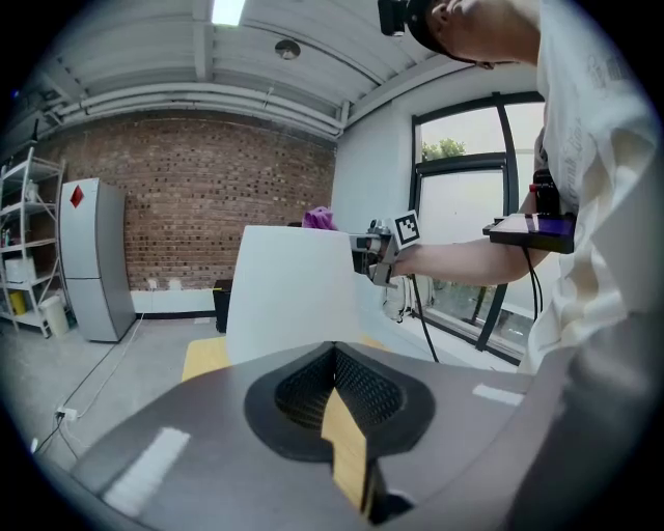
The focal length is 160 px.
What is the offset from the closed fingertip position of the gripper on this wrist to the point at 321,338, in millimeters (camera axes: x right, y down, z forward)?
(-18, 21, 38)

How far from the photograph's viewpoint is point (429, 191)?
51.64 inches

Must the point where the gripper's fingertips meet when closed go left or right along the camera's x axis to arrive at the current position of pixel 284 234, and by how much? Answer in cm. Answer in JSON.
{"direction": "left", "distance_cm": 5.6}

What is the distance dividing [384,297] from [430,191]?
1.139 metres

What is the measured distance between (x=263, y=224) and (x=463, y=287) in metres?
2.232

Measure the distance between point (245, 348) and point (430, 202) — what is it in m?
1.719

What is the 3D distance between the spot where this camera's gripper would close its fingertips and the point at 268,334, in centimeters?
8.4

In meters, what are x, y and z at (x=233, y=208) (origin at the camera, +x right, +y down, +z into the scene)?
(-1.129, -0.647, 1.588)

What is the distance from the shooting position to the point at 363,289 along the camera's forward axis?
1.652 meters

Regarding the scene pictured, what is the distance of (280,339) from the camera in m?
0.145

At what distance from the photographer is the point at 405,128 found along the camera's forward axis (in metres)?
1.245

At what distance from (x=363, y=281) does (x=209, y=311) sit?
74.47 inches

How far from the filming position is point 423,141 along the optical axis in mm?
1279

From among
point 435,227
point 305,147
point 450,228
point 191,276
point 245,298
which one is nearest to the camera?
point 245,298

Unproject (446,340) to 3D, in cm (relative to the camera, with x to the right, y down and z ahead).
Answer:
(95.1, 63.0, 105.1)

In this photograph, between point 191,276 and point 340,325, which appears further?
point 191,276

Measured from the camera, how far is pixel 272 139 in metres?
1.600

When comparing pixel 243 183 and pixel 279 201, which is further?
pixel 279 201

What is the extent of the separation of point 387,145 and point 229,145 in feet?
5.814

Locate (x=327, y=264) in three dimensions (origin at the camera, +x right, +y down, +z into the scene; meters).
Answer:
(-0.005, 0.000, 0.171)

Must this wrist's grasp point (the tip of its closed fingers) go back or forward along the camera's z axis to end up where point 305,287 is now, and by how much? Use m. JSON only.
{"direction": "forward", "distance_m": 0.047}

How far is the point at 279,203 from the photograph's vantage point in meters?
1.855

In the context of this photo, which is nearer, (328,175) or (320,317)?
(320,317)

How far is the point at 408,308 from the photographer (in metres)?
1.376

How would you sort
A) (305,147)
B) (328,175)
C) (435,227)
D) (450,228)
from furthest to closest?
(328,175) → (305,147) → (435,227) → (450,228)

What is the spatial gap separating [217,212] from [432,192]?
7.467ft

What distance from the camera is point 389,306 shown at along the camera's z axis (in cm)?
140.5
